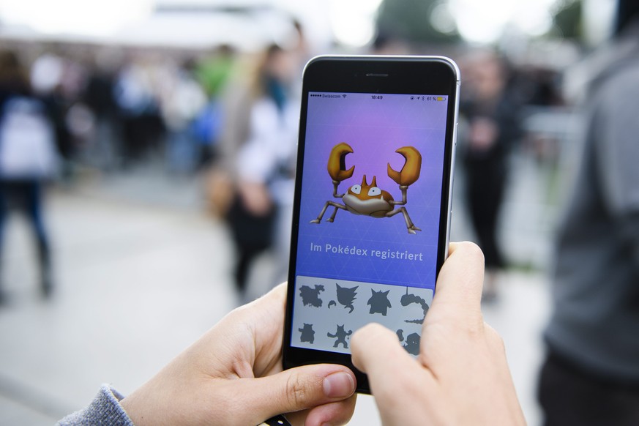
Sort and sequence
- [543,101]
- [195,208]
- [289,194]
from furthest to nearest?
[543,101], [195,208], [289,194]

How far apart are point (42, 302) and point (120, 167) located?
7.65 m

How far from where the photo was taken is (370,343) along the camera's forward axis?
3.12 ft

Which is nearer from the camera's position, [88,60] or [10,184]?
[10,184]

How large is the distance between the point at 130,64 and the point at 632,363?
1284cm

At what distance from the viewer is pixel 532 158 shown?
724 cm

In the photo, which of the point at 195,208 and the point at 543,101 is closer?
the point at 195,208

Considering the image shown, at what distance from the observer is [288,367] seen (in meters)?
1.27

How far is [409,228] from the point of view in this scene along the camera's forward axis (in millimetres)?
1202

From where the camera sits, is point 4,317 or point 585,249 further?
point 4,317

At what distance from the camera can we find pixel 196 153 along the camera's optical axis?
11.2m

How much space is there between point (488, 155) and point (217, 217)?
2.53 metres

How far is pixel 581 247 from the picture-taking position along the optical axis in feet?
7.11

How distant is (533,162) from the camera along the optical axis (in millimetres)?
7461

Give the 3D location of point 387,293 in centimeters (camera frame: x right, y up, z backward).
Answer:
(14, -17, -122)

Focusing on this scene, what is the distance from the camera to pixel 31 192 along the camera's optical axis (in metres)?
5.22

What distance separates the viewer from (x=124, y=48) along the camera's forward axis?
14.3m

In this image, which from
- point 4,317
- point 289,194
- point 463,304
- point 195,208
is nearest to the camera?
point 463,304

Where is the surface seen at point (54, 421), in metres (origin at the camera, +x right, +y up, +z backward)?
(-1.48, -1.17, -3.30)

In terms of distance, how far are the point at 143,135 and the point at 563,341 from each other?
11.5 m

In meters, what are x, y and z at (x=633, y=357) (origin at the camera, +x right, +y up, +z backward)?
(1.03, -0.47, -1.94)

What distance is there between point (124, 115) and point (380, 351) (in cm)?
1218

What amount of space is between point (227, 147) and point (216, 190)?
1.06 feet
